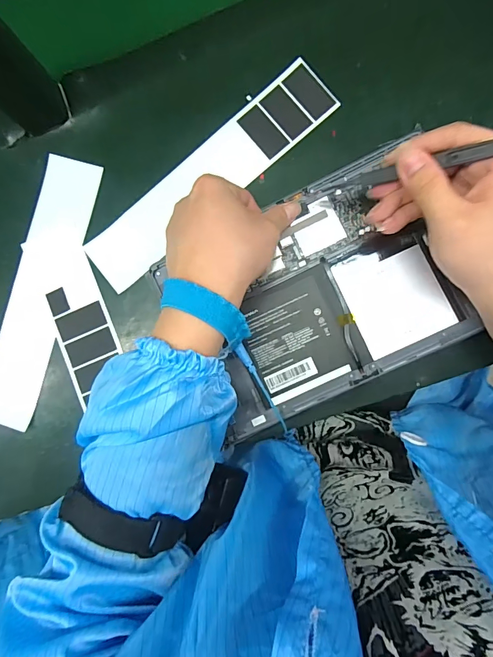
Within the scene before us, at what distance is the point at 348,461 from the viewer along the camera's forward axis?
1.103 ft

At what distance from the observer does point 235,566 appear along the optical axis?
21.6 centimetres

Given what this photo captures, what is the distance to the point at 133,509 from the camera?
228mm

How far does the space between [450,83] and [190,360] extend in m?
0.333

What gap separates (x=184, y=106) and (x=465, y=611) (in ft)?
1.354

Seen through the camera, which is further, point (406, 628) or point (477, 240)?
point (477, 240)

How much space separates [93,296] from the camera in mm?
365

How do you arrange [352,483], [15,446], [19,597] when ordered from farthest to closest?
[15,446] > [352,483] > [19,597]

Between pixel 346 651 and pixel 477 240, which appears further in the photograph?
pixel 477 240

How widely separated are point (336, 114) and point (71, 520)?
38.0cm

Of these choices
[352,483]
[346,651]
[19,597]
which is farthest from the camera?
[352,483]

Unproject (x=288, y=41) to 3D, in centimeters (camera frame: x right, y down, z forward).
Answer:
(3.9, -26.3, 34.6)

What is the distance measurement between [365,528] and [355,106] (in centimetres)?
34.2

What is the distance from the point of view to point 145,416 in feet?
0.706

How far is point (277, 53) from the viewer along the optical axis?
347 millimetres

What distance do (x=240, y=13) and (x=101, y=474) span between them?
16.04 inches

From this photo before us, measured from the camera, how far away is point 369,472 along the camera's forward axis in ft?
1.008

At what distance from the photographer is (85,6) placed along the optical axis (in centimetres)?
38.3

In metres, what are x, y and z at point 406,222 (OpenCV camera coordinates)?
(0.113, -0.075, 0.267)

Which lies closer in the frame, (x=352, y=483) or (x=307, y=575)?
(x=307, y=575)

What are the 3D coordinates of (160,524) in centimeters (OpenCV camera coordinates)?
(-5.5, 12.6, 24.1)

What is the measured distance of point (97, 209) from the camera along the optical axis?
36.7 centimetres

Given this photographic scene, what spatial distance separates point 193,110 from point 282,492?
34.6cm
